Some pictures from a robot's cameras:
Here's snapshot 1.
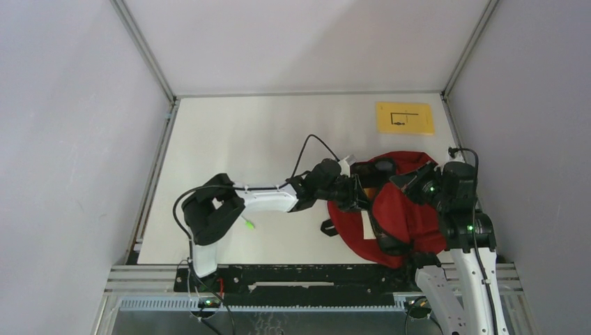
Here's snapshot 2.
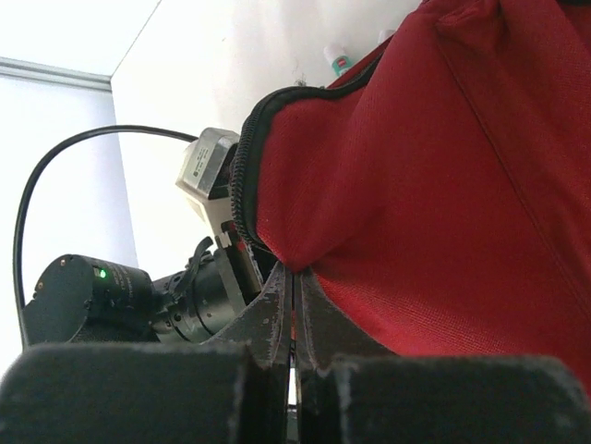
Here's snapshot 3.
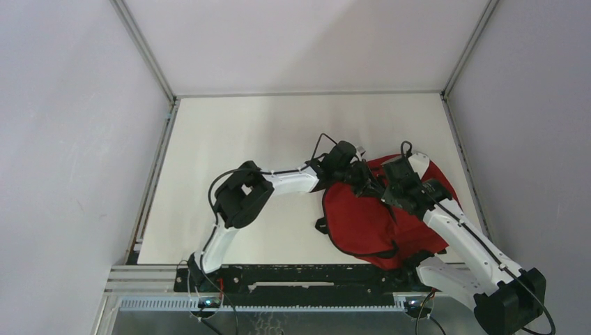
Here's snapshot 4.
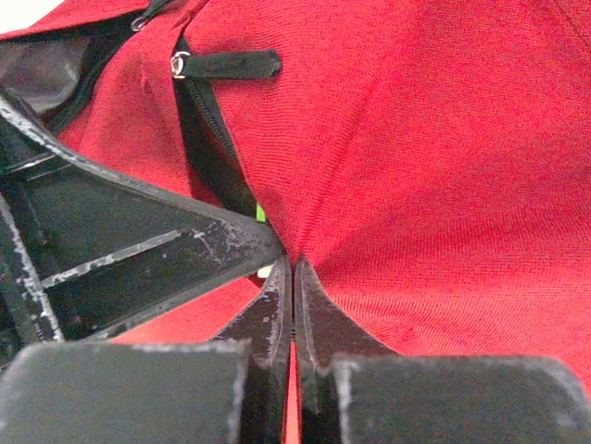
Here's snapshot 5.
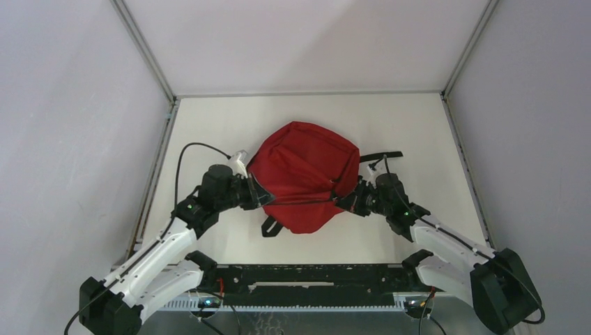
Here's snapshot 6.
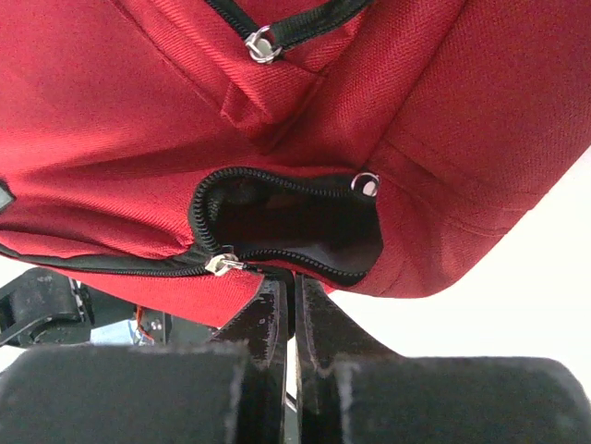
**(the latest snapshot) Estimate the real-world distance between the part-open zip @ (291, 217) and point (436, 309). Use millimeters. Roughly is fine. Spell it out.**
one hundred three millimetres

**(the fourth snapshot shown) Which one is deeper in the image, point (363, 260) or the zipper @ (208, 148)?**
the zipper @ (208, 148)

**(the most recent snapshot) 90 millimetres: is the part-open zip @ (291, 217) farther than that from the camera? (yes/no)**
yes

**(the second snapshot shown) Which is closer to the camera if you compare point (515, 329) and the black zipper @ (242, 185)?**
the black zipper @ (242, 185)

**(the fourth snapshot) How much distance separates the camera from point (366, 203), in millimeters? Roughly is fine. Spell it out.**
one hundred sixty-nine millimetres

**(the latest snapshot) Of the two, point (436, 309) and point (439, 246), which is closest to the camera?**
point (439, 246)

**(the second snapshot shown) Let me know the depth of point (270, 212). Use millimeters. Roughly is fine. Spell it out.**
one hundred thirty-six millimetres

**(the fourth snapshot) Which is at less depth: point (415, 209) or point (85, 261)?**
point (85, 261)

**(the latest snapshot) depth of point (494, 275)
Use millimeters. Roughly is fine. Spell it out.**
one hundred seventy-five millimetres

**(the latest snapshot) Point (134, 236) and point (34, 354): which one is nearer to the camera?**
point (34, 354)

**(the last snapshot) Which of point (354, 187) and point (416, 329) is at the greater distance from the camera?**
point (416, 329)

